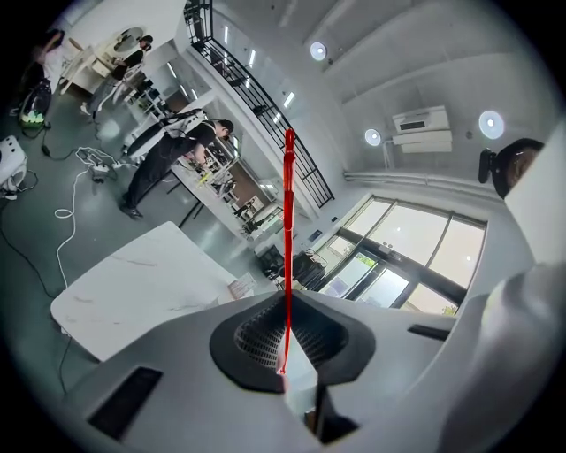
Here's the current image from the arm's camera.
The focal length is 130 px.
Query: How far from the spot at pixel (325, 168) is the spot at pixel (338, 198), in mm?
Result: 1285mm.
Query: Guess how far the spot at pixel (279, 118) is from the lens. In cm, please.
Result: 384.1cm.
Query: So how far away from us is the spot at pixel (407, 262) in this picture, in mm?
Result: 2184mm.
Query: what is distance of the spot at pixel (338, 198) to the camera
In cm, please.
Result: 502.5cm.
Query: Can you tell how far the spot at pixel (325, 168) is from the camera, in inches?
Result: 193.3in.
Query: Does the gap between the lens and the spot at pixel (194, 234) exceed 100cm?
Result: Yep.
